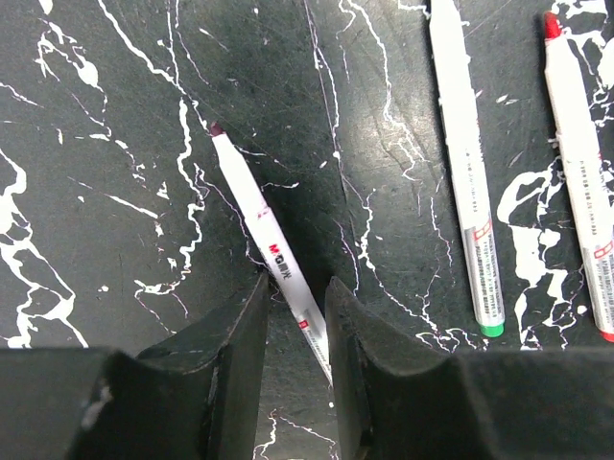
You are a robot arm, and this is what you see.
As pictured, is the red cap at (553, 28) to the left or the right of the gripper fingers?
right
On which side of the white pen at (457, 96) does the gripper appear in the picture, right or left?
left
Does a 0.5 in forward stroke of the gripper carry the fingertips past the red cap at (553, 28)? Write 1 for yes and 0 for no.
0
